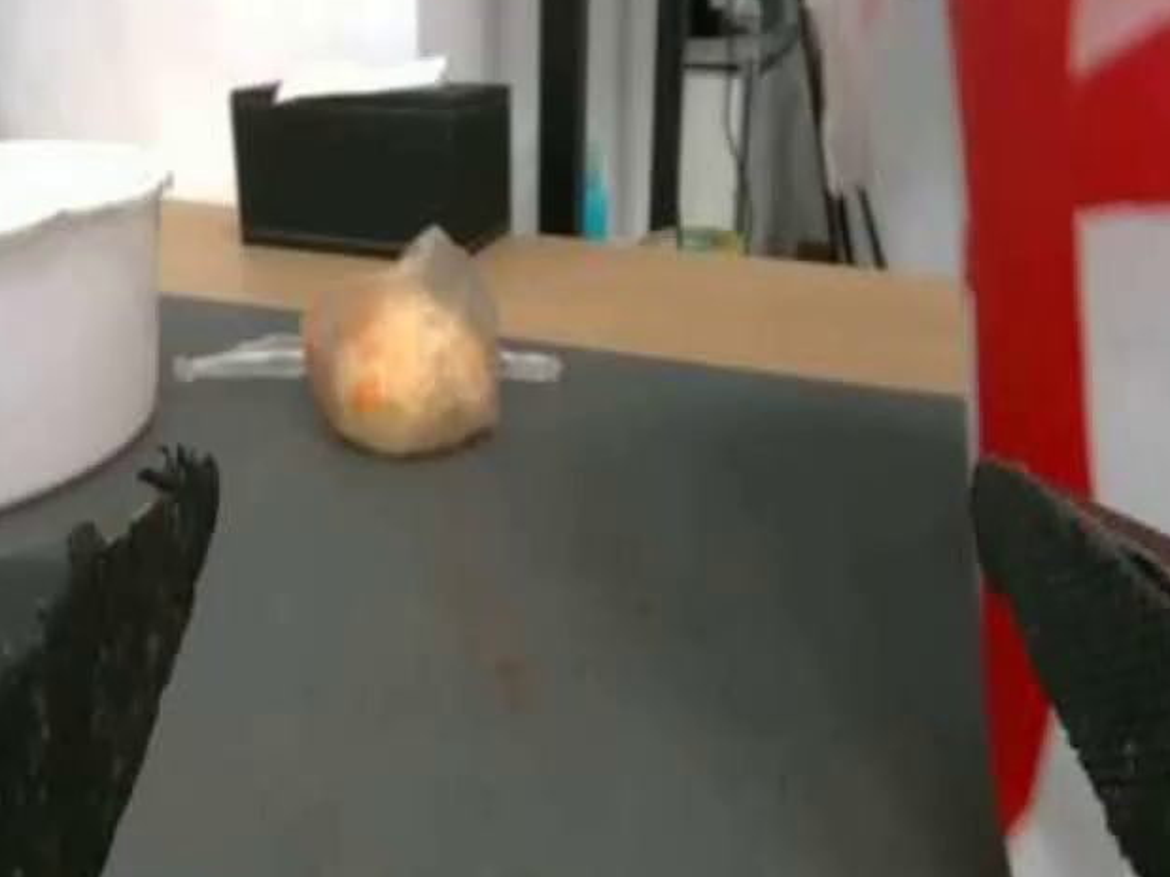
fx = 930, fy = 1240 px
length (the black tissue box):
22.5 centimeters
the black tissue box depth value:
73.4 centimeters
